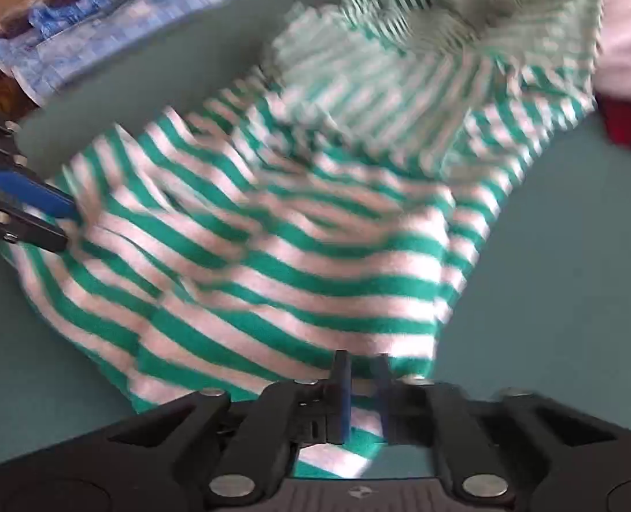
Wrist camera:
Query: Looking at this photo, is point 228,16 or point 398,99 farther from where the picture was taken?
A) point 398,99 B) point 228,16
Result: B) point 228,16
Query: For this image, determine the depth of point 236,321.
A) 10.7 in B) 7.0 in C) 4.5 in D) 16.3 in
Result: B) 7.0 in
Query: Distance from camera to point 557,203 minus distance to point 74,385: what is it?
A) 2.0 in B) 1.3 in C) 3.0 in
Result: A) 2.0 in
Query: i need the depth for point 462,452
A) 1.1 in B) 2.4 in
Result: B) 2.4 in
Query: From the camera, how far is point 80,289?
A) 16.9 in B) 7.9 in C) 36.1 in
Result: B) 7.9 in
Query: Determine the distance from point 80,289 to point 557,203.
A) 11.2 in B) 6.2 in
Result: A) 11.2 in
